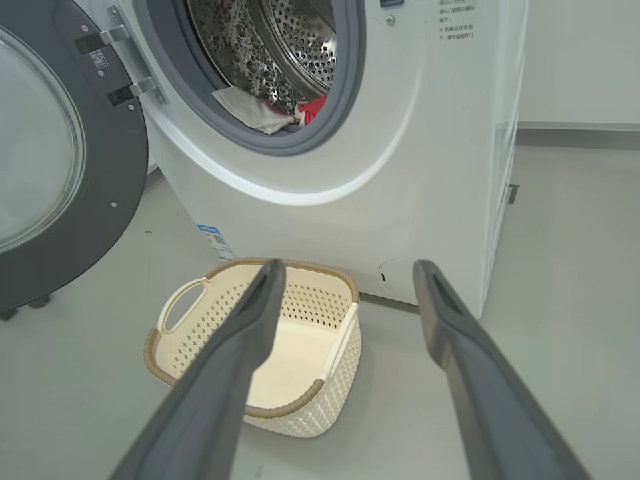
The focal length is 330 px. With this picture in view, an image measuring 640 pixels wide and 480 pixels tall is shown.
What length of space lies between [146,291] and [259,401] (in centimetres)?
47.2

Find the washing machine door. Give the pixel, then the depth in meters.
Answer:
(111, 220), 0.483 meters

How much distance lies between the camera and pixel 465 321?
81 millimetres

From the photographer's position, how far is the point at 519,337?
464 mm

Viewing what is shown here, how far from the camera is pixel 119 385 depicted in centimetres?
58.8

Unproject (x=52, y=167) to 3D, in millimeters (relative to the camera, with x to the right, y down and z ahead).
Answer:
(-330, -90, 415)

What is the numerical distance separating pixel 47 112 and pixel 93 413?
48.3 cm

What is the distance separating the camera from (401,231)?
437 millimetres

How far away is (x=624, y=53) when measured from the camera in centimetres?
63.1

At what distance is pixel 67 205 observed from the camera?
433mm

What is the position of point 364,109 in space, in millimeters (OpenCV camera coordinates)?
(49, -145, 373)

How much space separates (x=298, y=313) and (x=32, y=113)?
1.432 ft

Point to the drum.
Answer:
(303,40)

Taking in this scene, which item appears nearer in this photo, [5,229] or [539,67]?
[5,229]

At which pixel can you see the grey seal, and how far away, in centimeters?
(353, 74), 35.1 centimeters

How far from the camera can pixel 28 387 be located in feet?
2.090

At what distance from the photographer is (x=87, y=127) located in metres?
0.438

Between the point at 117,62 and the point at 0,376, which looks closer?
the point at 117,62

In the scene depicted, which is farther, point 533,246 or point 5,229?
point 533,246

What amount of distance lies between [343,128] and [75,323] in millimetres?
781

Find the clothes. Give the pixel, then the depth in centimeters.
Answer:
(253, 110), 51.3 centimeters
